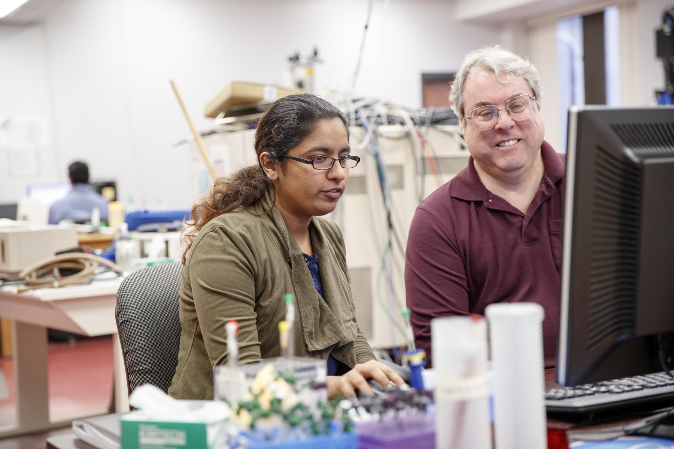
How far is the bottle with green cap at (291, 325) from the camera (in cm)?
78.8
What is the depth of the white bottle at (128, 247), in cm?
289.8
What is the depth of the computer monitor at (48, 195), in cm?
581.2
